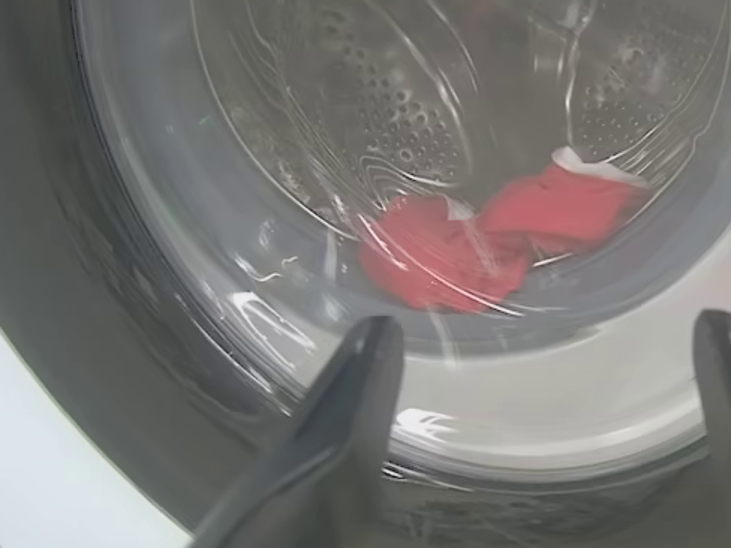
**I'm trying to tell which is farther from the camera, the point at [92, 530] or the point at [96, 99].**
the point at [92, 530]

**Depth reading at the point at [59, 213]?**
372 mm

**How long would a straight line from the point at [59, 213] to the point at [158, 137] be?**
59 mm

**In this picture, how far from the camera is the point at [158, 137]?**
397 mm

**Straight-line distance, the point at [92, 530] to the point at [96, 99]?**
304 mm

